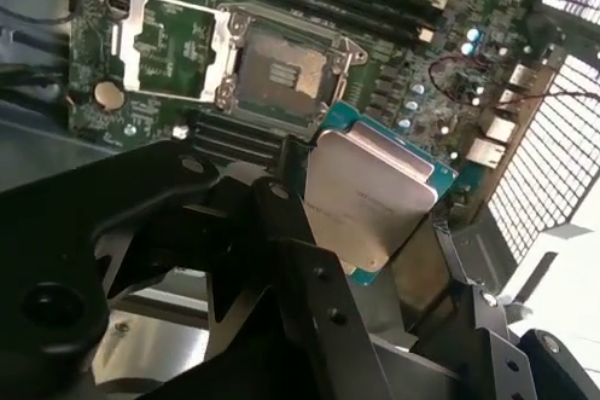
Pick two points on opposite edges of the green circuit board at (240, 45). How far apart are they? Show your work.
Real size ≈ 31.8 cm
Edge pixels: (71, 45), (546, 45)
Size in pixels = 546 - 71 = 475 px
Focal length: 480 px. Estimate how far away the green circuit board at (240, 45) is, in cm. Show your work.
Depth = focal length · real size / size in pixels = 480 · 31.8 / 475 = 32.1 cm
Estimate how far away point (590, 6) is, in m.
0.24
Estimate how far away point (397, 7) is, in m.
0.30
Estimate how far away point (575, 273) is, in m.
0.26
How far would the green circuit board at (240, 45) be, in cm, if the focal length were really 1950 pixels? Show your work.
Depth = focal length · real size / size in pixels = 1950 · 31.8 / 475 = 130.5 cm
